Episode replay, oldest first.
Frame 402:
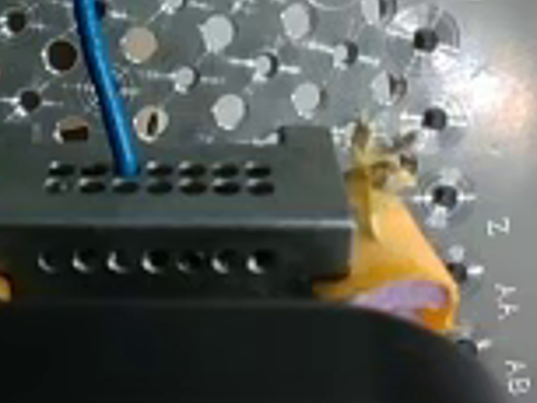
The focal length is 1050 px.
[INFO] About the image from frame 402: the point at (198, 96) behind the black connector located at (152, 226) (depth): 14.9 cm
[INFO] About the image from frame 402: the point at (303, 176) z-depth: 12.2 cm
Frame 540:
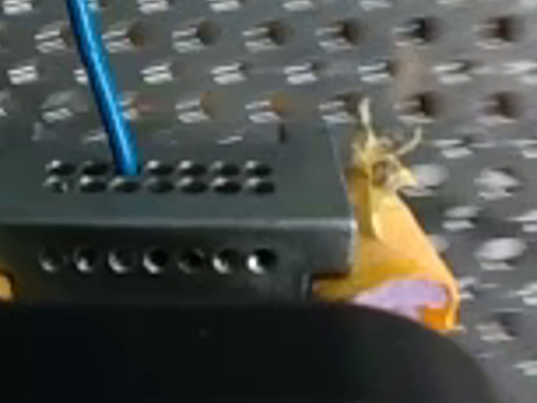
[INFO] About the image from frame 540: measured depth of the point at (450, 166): 28.8 cm
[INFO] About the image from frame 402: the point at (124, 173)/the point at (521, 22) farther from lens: The point at (521, 22)
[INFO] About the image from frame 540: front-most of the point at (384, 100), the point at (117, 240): The point at (117, 240)
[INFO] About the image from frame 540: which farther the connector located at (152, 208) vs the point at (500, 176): The point at (500, 176)
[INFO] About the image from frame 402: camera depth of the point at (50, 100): 25.6 cm
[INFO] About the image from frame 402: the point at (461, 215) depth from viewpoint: 27.5 cm
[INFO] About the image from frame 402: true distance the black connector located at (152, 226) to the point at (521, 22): 18.0 cm
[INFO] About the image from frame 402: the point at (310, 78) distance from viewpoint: 26.4 cm
